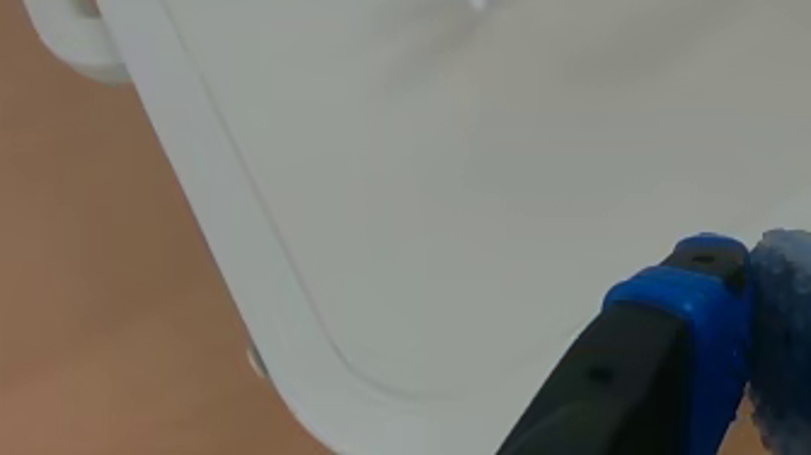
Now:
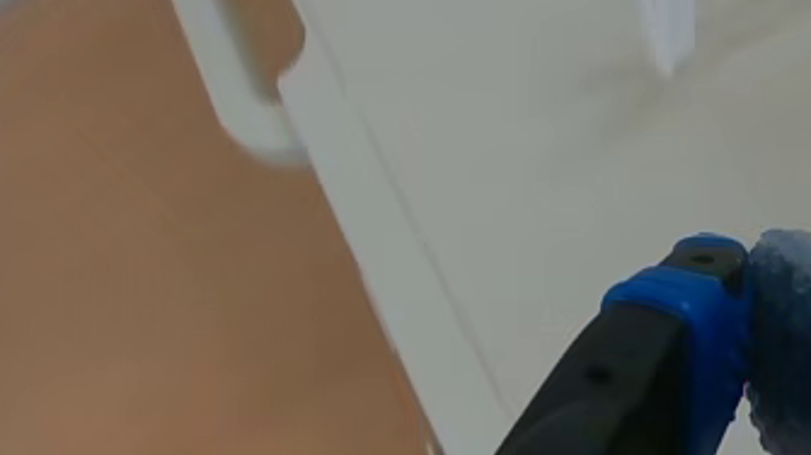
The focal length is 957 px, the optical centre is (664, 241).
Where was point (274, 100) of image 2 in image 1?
[93, 15]
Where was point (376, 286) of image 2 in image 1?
[197, 203]
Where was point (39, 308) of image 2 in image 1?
out of view
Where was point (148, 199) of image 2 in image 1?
out of view
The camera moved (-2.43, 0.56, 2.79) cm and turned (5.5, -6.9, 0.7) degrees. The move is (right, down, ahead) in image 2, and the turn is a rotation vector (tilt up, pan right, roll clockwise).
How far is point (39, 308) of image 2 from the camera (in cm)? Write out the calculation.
In image 1: out of view, so can't triangulate
Estimated depth ≈ 61.2 cm
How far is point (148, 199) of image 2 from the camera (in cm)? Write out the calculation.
In image 1: out of view, so can't triangulate
Estimated depth ≈ 62.9 cm
